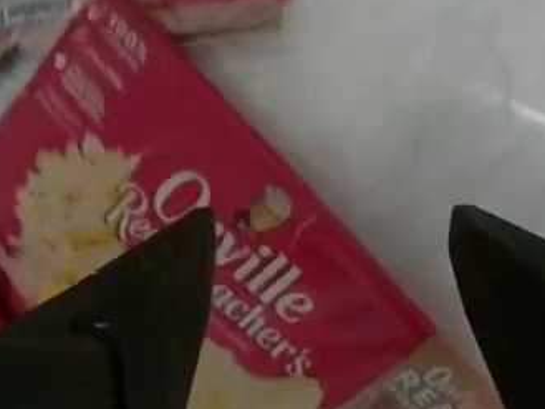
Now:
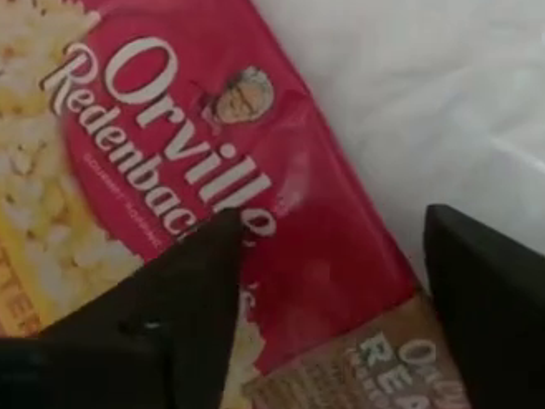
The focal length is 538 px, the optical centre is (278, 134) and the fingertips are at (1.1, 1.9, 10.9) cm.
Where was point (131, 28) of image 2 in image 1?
[167, 166]
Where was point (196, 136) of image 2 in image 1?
[236, 243]
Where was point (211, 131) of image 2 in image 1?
[248, 238]
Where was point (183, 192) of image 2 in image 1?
[234, 287]
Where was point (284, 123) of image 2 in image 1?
[304, 224]
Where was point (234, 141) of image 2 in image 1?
[268, 243]
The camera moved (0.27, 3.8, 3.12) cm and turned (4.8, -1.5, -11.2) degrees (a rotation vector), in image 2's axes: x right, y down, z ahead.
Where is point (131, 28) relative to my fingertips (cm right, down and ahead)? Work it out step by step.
Same point in image 1: (167, 166)
Lens distortion: small
With the camera's turn undone = (167, 166) rotated by (-4.8, 1.5, 11.2) degrees = (172, 190)
Parallax in y = 190 - 28 = 162 px
Pixels from centre = 190 - 134 = 56 px
Depth = (focal length * move down - pixels from centre * move ahead) / parallax = (538 * 3.8 - 56 * 3.12) / 162 = (2044.4 - 174.72) / 162 = 1869.68 / 162 = 11.5 cm
Right of the camera = (x - centre x) * depth / focal length = (131 - 278) * 11.5 / 538 = -3.1 cm
Down from the camera = (y - centre y) * depth / focal length = (28 - 134) * 11.5 / 538 = -2.3 cm
From the fingertips = (right, down, depth) - fingertips = (-3.1, -2.3, 11.5) - (1.1, 1.9, 10.9) = (-4.2, -4.2, 0.6) cm
Is that point where the fingertips would close? no
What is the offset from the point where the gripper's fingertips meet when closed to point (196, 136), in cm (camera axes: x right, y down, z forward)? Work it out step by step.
Same point in image 1: (236, 243)
Lens distortion: small
With the camera's turn undone = (236, 243) rotated by (-4.8, 1.5, 11.2) degrees = (224, 281)
Parallax in y = 281 - 136 = 145 px
Pixels from centre = 281 - 134 = 147 px
Depth = (focal length * move down - pixels from centre * move ahead) / parallax = (538 * 3.8 - 147 * 3.12) / 145 = (2044.4 - 458.64) / 145 = 1585.76 / 145 = 10.9 cm
Right of the camera = (x - centre x) * depth / focal length = (196 - 278) * 10.9 / 538 = -1.7 cm
Down from the camera = (y - centre y) * depth / focal length = (136 - 134) * 10.9 / 538 = 0.0 cm
From the fingertips = (right, down, depth) - fingertips = (-1.7, 0.0, 10.9) - (1.1, 1.9, 10.9) = (-2.8, -1.9, 0.0) cm
Is that point where the fingertips would close? maybe
